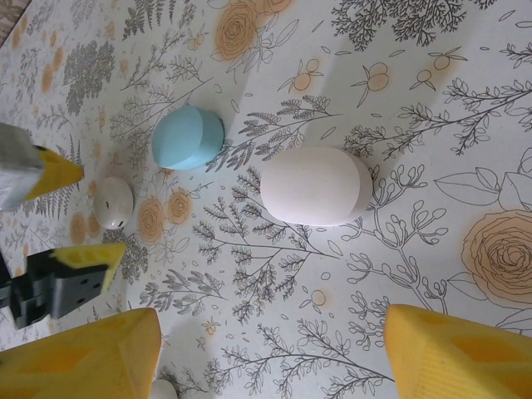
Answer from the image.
Q: Would lifting the round white case at pixel 113,202 straight up in the picture leave it on the left side of the image? Answer in JSON.
A: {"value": "yes"}
Q: Is the round white case at pixel 113,202 more or less of a hazard to an arm working on the right side of the view than to one on the left? Answer in JSON.
A: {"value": "less"}
